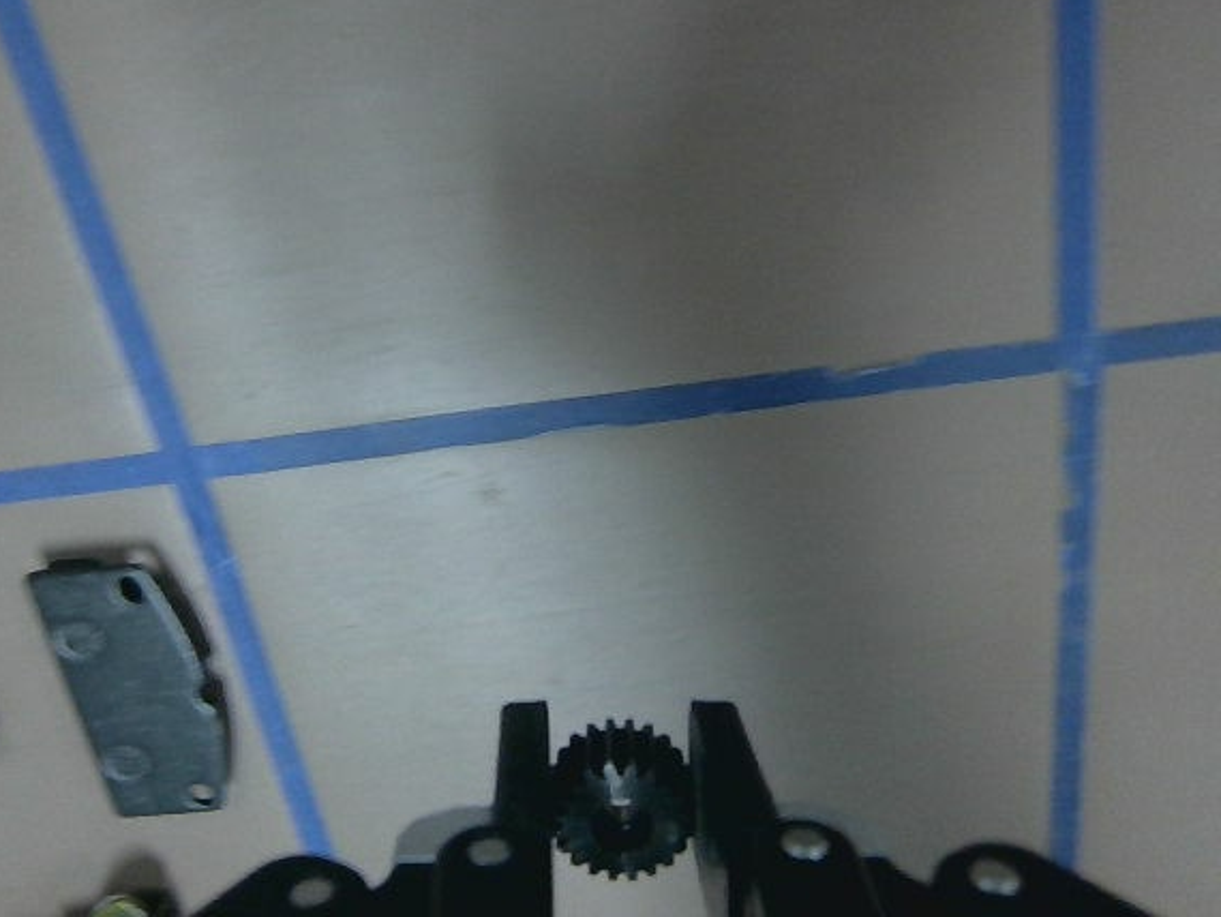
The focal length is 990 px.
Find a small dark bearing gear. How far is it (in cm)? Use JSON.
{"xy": [624, 783], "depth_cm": 14.2}
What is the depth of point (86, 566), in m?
0.280
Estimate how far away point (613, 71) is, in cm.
23.3
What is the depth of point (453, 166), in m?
0.241
